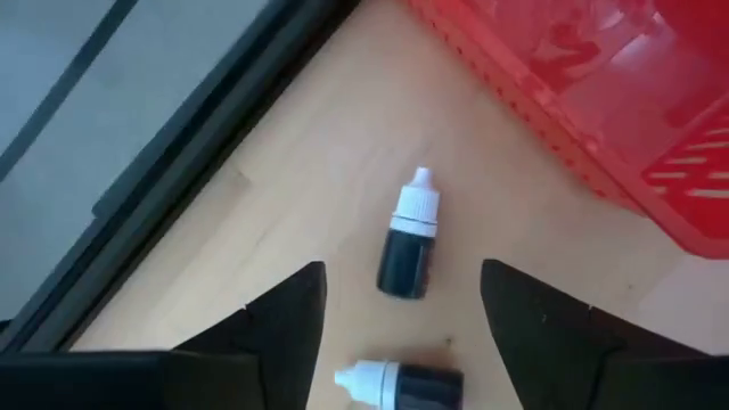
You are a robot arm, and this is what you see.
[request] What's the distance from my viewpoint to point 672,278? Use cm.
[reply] I'd say 12.6 cm.
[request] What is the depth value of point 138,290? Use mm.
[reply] About 169 mm.
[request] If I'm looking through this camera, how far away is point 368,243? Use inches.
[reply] Roughly 5.8 in from the viewpoint.
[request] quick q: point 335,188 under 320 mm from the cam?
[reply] yes
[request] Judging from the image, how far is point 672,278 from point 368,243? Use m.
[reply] About 0.108 m.
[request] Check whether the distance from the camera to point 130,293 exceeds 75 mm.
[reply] yes
